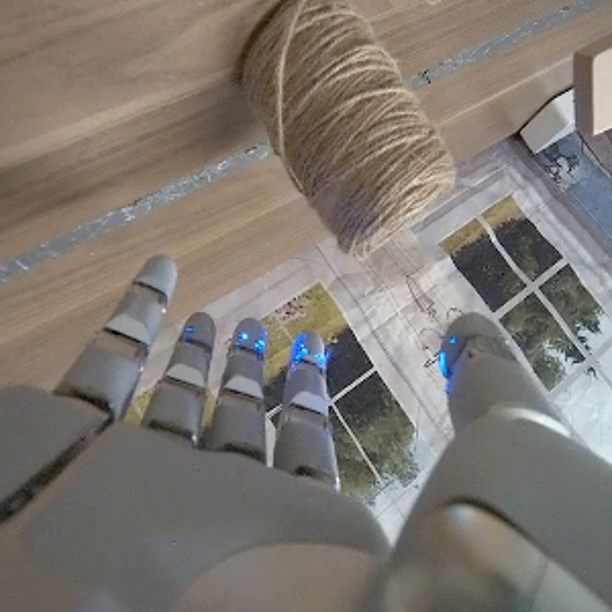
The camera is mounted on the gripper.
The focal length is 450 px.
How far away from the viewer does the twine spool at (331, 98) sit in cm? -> 20.2
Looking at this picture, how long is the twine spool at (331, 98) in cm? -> 10.8
